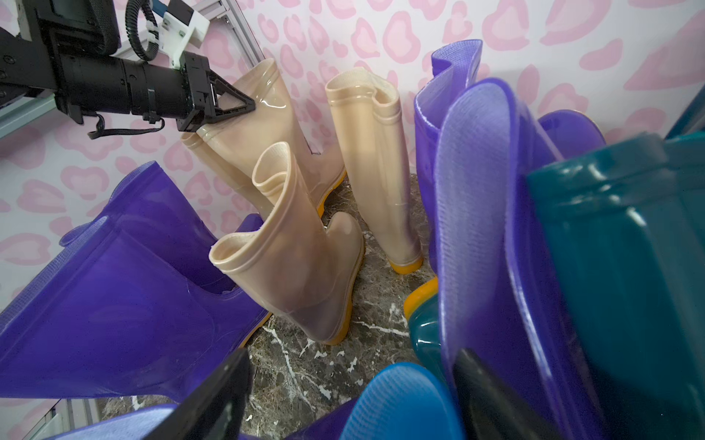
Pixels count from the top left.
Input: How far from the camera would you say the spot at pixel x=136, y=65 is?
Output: About 28.3 cm.
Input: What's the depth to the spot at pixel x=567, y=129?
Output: I'd estimate 26.2 cm.
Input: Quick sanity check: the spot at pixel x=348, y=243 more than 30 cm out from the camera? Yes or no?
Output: Yes.
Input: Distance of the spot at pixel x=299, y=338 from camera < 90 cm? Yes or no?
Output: Yes.
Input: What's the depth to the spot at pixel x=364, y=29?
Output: About 44.6 cm.
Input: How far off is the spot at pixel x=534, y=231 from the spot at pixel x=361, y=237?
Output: approx 38.8 cm
